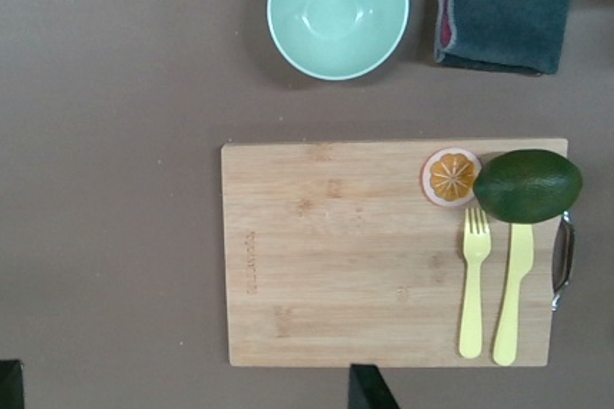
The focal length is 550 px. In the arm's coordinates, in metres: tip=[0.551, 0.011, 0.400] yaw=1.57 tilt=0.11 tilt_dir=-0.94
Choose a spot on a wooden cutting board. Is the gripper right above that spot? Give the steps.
Wooden cutting board: pixel (346, 266)
Spot straight below the gripper: (247, 164)
Error right in the image: about 0.101 m
Error up in the image: about -0.105 m
Image right, in the arm's axes = (cos(yaw), sin(yaw)) = (cos(1.57), sin(1.57)) = (0.001, 1.000)
Image up, in the arm's axes = (-sin(yaw), cos(yaw)) = (-1.000, 0.001)
Move = error right * image right + error up * image up = 0.101 * (0.001, 1.000) + (-0.105) * (-1.000, 0.001) = (0.105, 0.101) m
Goal = tip + move = (0.551, 0.011) + (0.105, 0.101) = (0.656, 0.112) m
Length of the move = sqrt(0.105^2 + 0.101^2) = 0.146 m
Lined up (within 0.02 m)? 0.146 >= 0.02, so no
